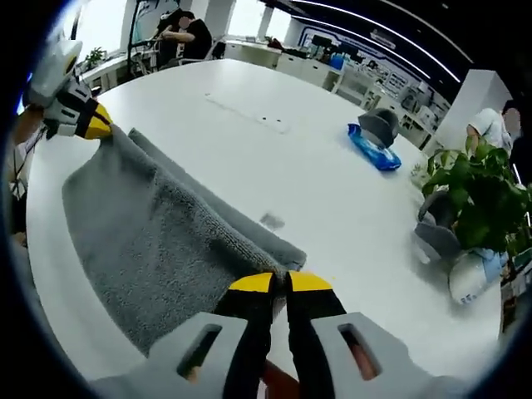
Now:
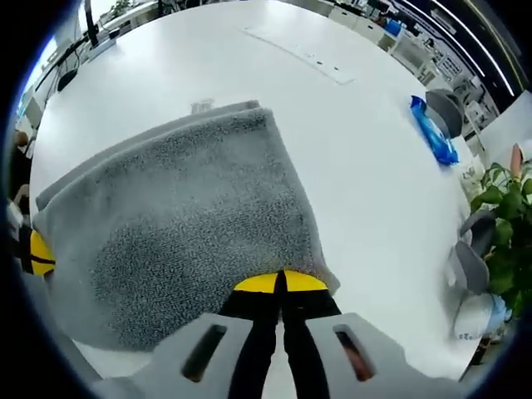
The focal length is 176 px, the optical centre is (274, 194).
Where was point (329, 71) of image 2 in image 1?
[272, 124]
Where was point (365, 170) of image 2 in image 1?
[305, 193]
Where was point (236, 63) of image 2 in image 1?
[201, 129]
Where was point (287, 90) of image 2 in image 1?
[240, 146]
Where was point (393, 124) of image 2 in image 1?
[330, 153]
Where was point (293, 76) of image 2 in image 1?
[244, 134]
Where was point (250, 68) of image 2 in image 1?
[212, 132]
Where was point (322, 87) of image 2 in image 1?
[267, 139]
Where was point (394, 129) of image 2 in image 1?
[331, 157]
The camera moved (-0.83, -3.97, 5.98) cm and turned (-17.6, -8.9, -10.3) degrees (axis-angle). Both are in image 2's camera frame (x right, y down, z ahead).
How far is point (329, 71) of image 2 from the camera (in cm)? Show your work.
Same point in image 1: (272, 124)
Lens distortion: too large to triangulate
Depth by eye ~ 23.3 cm
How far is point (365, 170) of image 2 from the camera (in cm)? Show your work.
Same point in image 1: (305, 193)
Lens distortion: too large to triangulate
Depth by eye ~ 17.2 cm
